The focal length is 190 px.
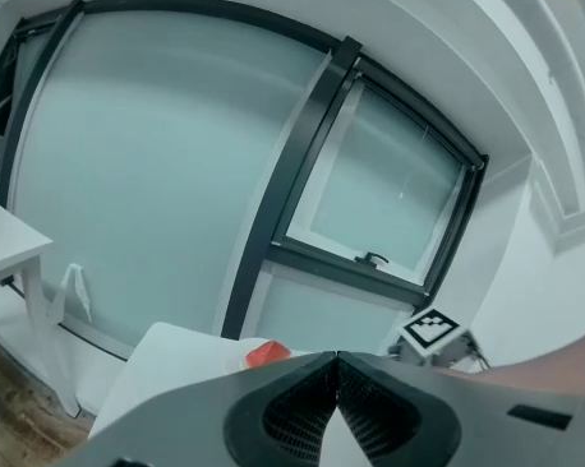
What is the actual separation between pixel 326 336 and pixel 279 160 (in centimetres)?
81.8

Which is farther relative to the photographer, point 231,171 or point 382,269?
point 382,269

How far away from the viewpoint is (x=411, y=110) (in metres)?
0.676

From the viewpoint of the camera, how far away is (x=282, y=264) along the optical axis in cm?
73.7

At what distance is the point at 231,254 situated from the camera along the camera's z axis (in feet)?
2.492

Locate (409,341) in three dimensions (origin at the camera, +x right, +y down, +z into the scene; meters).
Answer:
(0.114, 0.109, 0.152)

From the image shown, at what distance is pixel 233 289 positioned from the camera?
2.259 feet

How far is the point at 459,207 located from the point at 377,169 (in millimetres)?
514

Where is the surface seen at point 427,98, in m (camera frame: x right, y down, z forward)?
(0.583, -0.653, 0.669)

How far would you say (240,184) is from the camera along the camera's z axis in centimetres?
72.9

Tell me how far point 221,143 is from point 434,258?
1114 millimetres

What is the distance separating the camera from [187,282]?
76.0cm

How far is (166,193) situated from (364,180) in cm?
78.9

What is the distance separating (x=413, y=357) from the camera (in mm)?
142

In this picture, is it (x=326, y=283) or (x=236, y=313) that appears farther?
(x=326, y=283)

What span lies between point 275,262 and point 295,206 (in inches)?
8.80

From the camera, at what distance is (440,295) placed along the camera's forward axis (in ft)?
2.499

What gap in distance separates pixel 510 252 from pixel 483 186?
0.396 meters

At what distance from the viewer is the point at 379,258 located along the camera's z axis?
800 mm

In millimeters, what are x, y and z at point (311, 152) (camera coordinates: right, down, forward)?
(60, -293, 676)
